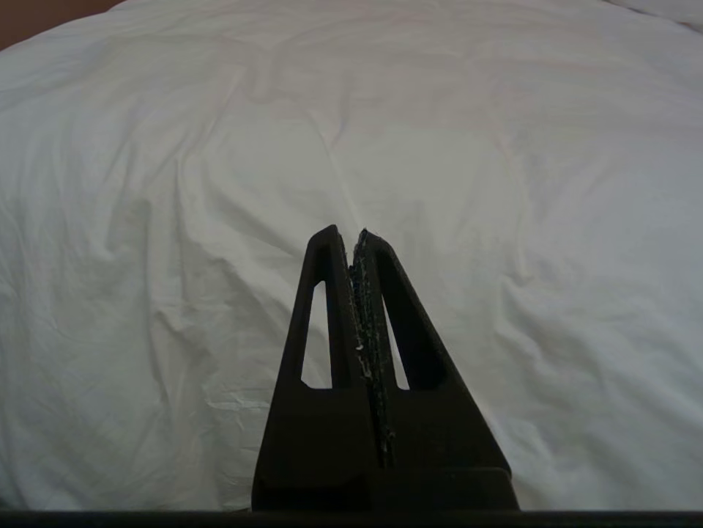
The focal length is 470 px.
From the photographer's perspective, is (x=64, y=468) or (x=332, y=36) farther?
(x=332, y=36)

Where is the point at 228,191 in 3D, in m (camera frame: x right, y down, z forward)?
(-0.103, -0.061, 0.390)

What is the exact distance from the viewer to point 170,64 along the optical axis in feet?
1.867

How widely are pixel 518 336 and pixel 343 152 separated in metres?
0.212

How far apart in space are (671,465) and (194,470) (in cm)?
40.8

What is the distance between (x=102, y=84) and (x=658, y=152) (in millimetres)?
576

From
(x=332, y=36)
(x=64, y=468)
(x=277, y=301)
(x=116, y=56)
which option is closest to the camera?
(x=277, y=301)

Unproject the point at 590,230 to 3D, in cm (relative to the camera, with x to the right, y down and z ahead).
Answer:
(19.5, -2.7, 39.8)

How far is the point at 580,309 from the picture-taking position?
372mm

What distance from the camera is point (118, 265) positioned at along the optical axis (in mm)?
392

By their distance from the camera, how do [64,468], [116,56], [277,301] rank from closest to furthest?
[277,301], [64,468], [116,56]

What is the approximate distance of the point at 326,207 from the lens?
0.389m

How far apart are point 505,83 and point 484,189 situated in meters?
0.296

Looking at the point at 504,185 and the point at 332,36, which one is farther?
the point at 332,36

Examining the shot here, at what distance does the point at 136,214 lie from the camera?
0.391 metres

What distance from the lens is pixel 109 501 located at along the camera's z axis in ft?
1.392

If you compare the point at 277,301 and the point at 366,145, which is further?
the point at 366,145

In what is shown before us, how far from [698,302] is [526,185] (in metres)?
0.157

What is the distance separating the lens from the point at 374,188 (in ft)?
1.317

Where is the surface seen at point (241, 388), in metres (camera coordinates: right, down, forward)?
(-0.096, 0.107, 0.403)

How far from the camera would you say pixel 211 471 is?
0.451 metres

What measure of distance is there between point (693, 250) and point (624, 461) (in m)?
0.177

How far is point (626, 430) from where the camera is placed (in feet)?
1.233
